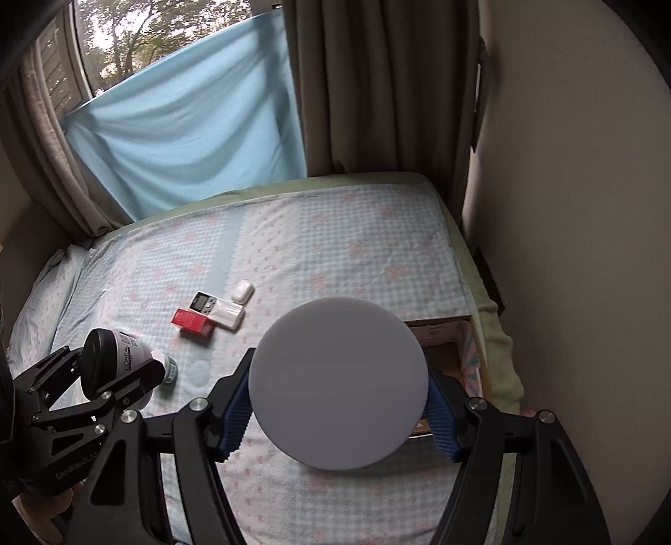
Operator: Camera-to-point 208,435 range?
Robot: About 63 mm from the camera.
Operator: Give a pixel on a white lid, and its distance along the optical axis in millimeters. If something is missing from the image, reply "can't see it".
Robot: 340,390, 86 mm
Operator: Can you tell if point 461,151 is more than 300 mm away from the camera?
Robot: yes
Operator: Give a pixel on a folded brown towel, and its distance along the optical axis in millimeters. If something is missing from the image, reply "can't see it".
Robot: can't see it
